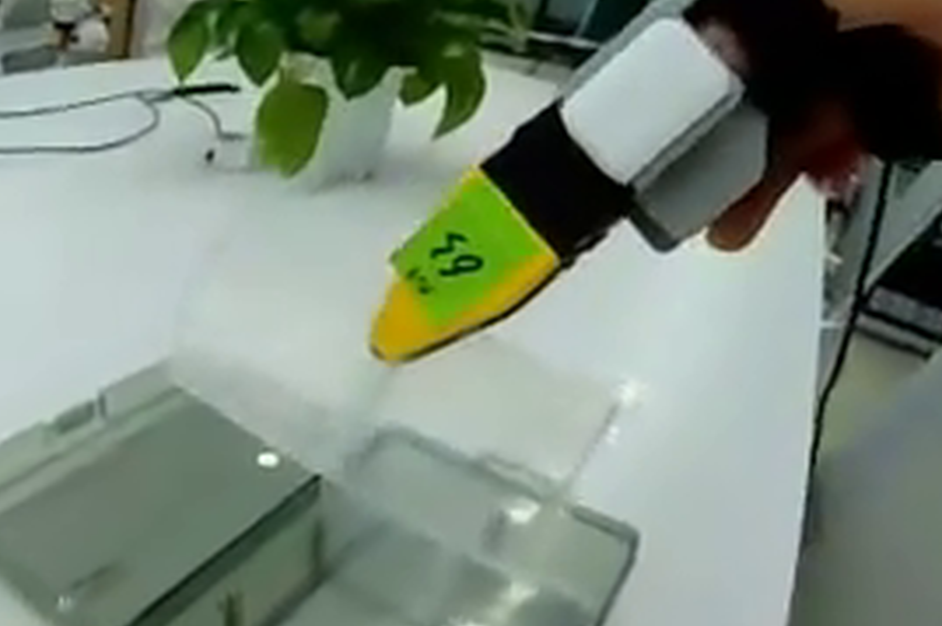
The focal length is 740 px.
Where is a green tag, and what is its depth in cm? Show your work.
Position in the image: (478, 246)
Edge pixels: (419, 297), (517, 213)
Apparent span = √((517 - 419)² + (297 - 213)²) = 129 px
Real span ≈ 2.8 cm
Depth = focal length · real span / apparent span = 740 · 2.8 / 129 = 16.1 cm
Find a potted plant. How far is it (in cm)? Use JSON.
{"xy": [351, 15], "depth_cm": 61.2}
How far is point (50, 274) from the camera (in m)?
0.421
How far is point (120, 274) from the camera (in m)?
0.446
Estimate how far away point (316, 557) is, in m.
0.270
